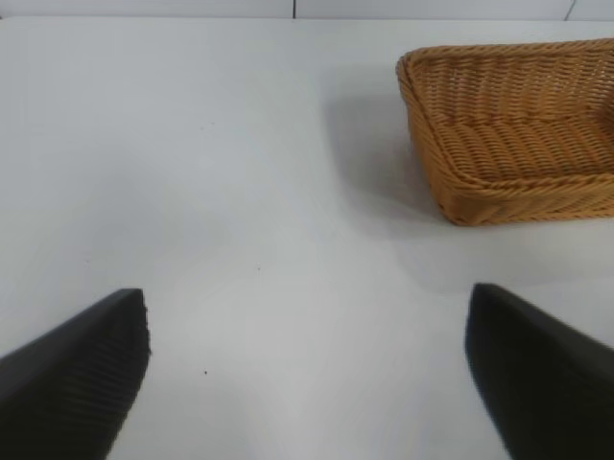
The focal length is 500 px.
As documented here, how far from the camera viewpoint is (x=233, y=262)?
1.405ft

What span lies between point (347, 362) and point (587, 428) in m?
0.311

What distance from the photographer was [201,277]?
0.417 metres

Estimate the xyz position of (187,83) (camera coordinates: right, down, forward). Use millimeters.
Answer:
(-145, -154, 575)

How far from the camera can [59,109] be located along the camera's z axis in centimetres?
53.5

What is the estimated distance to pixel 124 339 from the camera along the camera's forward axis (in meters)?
0.109

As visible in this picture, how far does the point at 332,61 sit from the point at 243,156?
0.197 metres

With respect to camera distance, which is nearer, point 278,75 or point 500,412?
point 500,412

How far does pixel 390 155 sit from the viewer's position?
52.1cm

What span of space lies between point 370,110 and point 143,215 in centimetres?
27.4

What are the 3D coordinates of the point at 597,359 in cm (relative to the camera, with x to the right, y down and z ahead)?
(4.7, 2.4, 8.3)

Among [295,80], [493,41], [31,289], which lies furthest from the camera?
[493,41]

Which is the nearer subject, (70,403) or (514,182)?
(70,403)

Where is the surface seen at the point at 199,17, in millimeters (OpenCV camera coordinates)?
(-151, -265, 661)

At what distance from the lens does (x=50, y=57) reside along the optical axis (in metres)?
0.590

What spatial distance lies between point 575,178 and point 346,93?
10.96 inches

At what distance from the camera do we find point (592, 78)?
0.525m

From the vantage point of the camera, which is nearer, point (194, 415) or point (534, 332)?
point (534, 332)

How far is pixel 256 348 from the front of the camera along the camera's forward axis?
1.248 ft

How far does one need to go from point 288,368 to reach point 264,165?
214 mm

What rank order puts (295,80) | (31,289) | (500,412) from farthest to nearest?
(295,80) → (31,289) → (500,412)

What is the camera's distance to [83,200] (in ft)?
1.510

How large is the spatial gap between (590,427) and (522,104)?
1.717 ft
